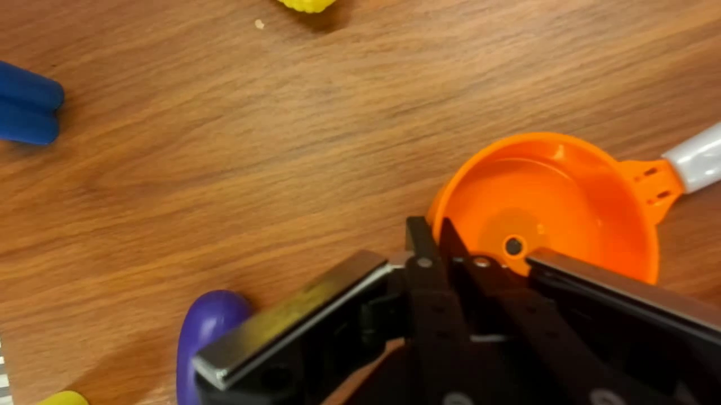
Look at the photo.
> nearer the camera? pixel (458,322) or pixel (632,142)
pixel (458,322)
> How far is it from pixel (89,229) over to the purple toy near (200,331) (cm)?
10 cm
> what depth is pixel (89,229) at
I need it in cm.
22 cm
